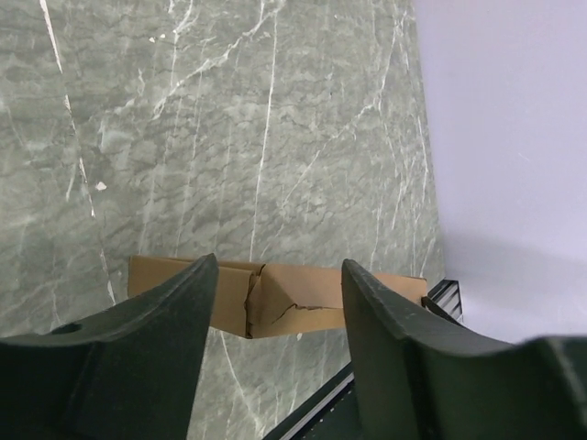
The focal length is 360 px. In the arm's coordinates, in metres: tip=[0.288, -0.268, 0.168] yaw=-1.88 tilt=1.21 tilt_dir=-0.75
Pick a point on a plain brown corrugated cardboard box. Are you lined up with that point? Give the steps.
Plain brown corrugated cardboard box: pixel (263, 300)
Spot straight below the gripper: (225, 264)
Offset right in the image ≈ 0.008 m
Offset up in the image ≈ -0.016 m
Image right, in the arm's axes = (cos(yaw), sin(yaw)) = (cos(-1.88), sin(-1.88)) = (-0.304, -0.953)
Image up, in the arm's axes = (-sin(yaw), cos(yaw)) = (0.953, -0.304)
Move = offset right × image right + offset up × image up = 0.008 × (-0.304, -0.953) + (-0.016) × (0.953, -0.304) = (-0.018, -0.003) m
Goal = tip + move = (0.288, -0.268) + (-0.018, -0.003) = (0.270, -0.271) m
Distance to move = √((-0.018)² + (-0.003)²) = 0.018 m
Lined up (within 0.02 m)? 0.018 < 0.02, so yes
